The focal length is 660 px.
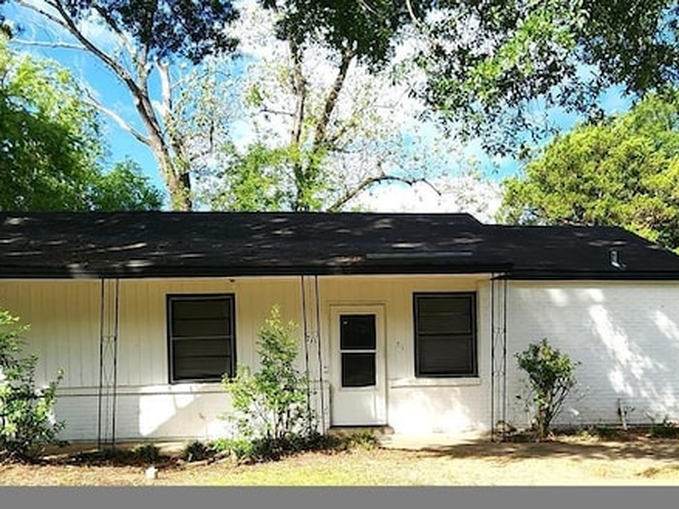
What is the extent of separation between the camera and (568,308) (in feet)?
36.9

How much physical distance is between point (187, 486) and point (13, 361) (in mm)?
3157

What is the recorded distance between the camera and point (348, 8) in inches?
395

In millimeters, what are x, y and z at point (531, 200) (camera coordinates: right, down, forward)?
(7903, -2245, 28118)

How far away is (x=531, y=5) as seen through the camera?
7.70 m

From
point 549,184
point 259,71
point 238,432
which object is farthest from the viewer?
point 549,184

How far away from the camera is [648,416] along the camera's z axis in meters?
11.5

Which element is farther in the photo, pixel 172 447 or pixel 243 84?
pixel 243 84

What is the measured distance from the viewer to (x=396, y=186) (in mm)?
23024

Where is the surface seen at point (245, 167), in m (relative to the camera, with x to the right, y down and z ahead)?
(-3.14, -2.88, 21.65)

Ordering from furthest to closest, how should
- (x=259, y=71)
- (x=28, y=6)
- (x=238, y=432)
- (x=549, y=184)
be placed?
(x=549, y=184) → (x=259, y=71) → (x=28, y=6) → (x=238, y=432)

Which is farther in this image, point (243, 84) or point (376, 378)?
point (243, 84)

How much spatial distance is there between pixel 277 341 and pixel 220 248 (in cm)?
195

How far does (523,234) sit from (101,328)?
27.2ft

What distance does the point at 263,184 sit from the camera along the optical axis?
21.1 m

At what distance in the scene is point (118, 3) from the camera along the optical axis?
1106 centimetres

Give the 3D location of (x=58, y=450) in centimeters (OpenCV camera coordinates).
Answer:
(-400, 280, 903)

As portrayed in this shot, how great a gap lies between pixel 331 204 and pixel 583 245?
1110 cm

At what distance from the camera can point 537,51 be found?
7910mm

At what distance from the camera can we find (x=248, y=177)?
21.4m

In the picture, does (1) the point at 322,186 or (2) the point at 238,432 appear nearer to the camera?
(2) the point at 238,432

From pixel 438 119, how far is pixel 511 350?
3.95 meters

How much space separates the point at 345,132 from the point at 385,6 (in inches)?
505
